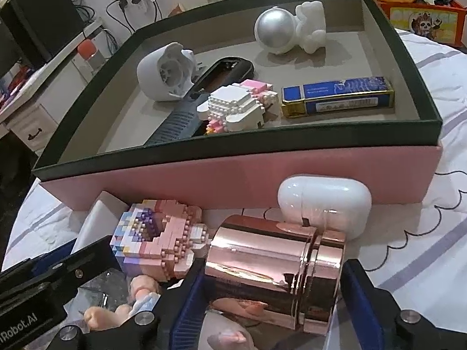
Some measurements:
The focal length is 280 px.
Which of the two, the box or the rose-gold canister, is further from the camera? box
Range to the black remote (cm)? 22.1
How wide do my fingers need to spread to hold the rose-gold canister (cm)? 5.3
